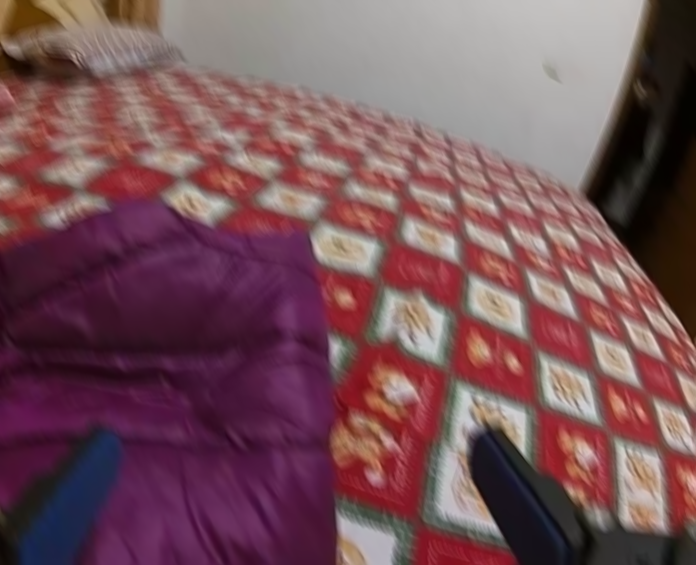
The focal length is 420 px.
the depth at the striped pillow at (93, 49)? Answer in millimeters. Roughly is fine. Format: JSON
{"value_mm": 941}
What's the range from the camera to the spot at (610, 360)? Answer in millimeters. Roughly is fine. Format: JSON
{"value_mm": 464}
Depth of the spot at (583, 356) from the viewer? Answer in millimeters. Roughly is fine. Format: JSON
{"value_mm": 455}
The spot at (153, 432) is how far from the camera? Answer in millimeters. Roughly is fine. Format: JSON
{"value_mm": 152}
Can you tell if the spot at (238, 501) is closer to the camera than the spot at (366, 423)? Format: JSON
{"value": true}
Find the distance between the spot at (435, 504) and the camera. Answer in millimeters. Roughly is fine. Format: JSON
{"value_mm": 247}
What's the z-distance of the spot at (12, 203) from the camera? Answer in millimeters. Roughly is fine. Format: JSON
{"value_mm": 385}
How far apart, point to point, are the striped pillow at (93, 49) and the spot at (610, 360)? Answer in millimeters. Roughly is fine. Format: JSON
{"value_mm": 1440}
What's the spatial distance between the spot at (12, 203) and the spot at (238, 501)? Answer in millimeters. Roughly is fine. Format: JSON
{"value_mm": 480}
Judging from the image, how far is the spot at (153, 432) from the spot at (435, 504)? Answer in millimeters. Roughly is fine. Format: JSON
{"value_mm": 191}
